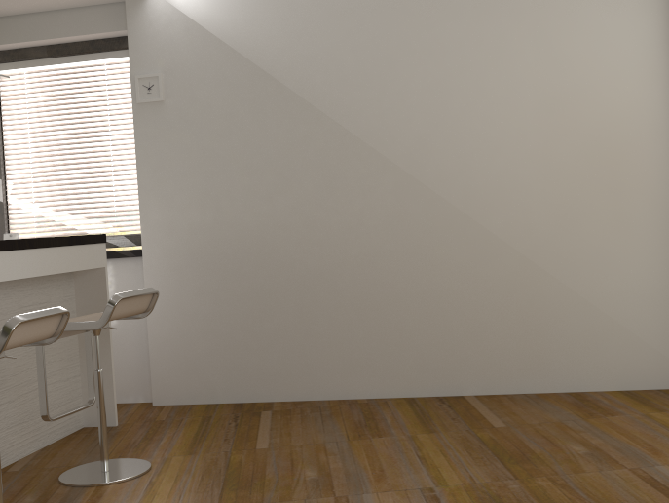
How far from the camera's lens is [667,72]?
4934mm

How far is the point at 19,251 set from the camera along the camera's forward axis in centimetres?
428

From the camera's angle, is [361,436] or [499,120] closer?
[361,436]

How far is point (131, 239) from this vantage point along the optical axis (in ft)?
19.6

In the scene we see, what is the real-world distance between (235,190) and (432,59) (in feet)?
4.88

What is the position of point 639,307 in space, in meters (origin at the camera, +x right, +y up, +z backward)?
(1.79, -0.33, -5.03)

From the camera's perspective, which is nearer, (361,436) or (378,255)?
(361,436)

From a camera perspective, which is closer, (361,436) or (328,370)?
(361,436)

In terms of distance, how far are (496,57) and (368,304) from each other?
1697 mm

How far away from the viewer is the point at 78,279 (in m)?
5.18

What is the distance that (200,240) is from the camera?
5.58m

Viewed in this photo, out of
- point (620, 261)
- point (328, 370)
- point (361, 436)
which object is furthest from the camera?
point (328, 370)

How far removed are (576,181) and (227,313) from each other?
2.32m

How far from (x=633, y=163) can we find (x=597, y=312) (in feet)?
2.96

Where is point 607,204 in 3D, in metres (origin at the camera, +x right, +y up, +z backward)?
(1.61, 0.28, -5.04)

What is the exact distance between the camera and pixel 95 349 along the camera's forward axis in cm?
414

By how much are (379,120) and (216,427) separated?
6.76 feet

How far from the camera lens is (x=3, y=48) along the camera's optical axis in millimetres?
6036

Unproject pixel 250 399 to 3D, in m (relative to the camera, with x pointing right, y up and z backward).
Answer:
(-0.53, -0.94, -5.56)

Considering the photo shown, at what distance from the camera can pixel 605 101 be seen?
502 centimetres

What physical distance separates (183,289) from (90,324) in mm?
1702

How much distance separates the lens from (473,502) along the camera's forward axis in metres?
3.34

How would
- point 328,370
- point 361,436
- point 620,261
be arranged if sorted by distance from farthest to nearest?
point 328,370
point 620,261
point 361,436
